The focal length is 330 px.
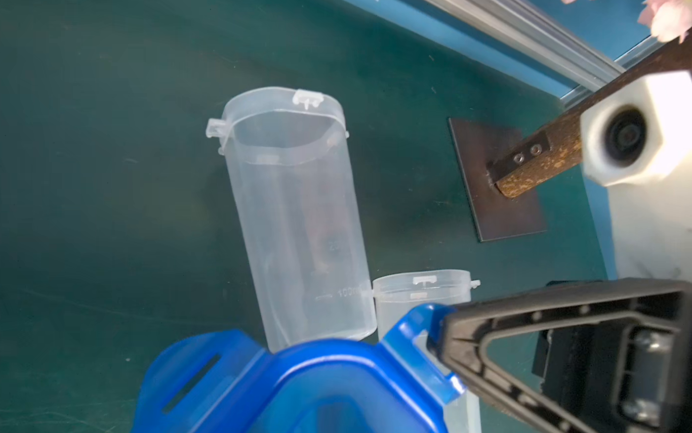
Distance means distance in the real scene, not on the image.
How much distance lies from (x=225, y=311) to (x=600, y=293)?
0.678 ft

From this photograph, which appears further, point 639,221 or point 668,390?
point 639,221

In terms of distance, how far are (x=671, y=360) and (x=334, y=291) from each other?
148 mm

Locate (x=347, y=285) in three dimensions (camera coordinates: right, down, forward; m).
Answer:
(0.002, 0.039, 0.194)

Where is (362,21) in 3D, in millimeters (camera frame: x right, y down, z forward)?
(20, -176, 361)

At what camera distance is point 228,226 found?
0.240 metres

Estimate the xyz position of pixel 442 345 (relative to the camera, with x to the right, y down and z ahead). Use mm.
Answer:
(29, 36, 91)

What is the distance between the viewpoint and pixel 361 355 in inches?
3.49

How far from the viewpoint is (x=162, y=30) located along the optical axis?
0.266 metres

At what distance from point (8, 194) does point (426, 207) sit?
0.929 feet

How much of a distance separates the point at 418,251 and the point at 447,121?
15.6 cm

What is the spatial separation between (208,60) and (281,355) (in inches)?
9.64

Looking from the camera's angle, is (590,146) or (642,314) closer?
(642,314)

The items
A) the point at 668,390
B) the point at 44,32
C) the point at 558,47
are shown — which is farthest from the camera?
the point at 558,47

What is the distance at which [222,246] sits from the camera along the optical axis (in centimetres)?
23.4

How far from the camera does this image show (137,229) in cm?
21.7

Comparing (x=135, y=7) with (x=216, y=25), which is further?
(x=216, y=25)

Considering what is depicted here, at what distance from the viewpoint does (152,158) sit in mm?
235

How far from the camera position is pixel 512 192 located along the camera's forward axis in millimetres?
377

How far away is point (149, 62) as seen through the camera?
25.5 centimetres

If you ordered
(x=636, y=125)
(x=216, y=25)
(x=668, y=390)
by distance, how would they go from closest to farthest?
(x=668, y=390) → (x=636, y=125) → (x=216, y=25)

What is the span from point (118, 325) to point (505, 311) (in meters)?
0.205

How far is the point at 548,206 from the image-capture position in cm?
43.0
